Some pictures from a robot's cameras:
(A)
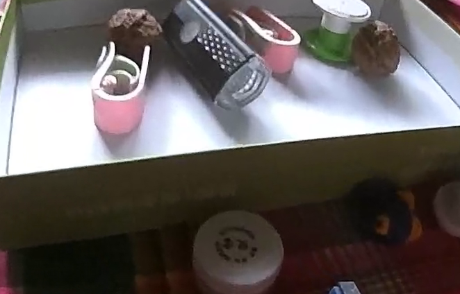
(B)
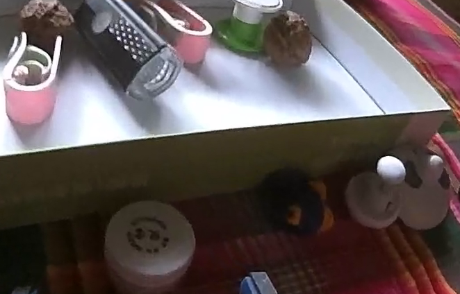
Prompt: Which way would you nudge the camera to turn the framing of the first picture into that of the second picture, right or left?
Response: right

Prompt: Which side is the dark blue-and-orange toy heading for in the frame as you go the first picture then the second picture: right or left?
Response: left

